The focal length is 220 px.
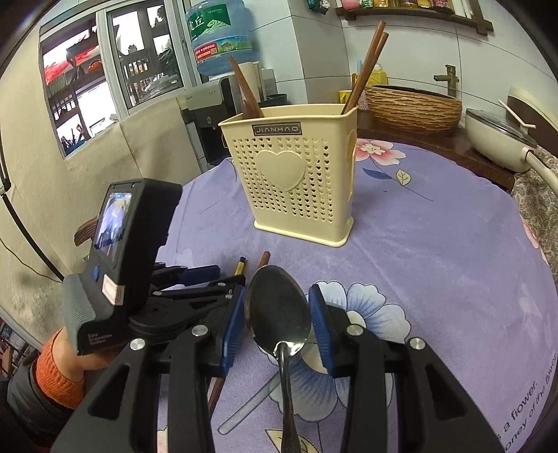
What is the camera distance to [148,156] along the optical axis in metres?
0.819

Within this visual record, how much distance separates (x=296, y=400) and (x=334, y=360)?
11.3 centimetres

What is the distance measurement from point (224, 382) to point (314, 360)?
3.24 inches

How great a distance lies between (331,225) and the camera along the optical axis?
0.239 metres

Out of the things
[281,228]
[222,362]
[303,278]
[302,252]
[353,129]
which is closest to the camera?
[222,362]

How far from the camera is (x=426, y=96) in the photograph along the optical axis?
16.21 inches

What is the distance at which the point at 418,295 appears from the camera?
0.584 feet

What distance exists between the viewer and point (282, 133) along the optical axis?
0.603 ft

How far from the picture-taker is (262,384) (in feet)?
0.493

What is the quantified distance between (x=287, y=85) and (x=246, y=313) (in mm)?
941

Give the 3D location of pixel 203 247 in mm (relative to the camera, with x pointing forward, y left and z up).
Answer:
(298, 109, -16)

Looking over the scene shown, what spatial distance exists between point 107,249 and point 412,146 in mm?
613

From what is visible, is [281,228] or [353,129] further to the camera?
[281,228]

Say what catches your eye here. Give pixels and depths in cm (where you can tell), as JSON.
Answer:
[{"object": "round table", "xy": [436, 244], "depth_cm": 21.8}, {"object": "woven basket", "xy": [415, 104], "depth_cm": 45.0}, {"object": "white pan", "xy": [499, 136]}, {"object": "metal spoon", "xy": [279, 314], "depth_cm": 11.1}]

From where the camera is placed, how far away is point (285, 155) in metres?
0.200

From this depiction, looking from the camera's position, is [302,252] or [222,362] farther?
[302,252]

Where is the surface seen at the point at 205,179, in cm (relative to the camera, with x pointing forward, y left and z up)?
(46.8, 17.0, 13.1)

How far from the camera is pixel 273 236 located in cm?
29.0
